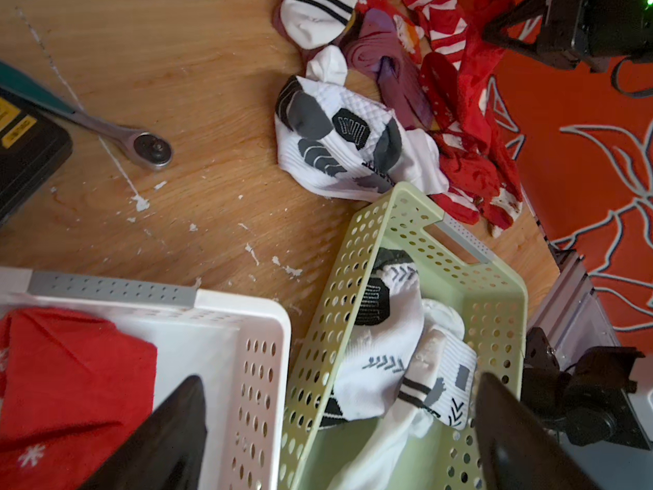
Measured from the fingertips, the green basket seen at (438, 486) is 0.35 meters away.
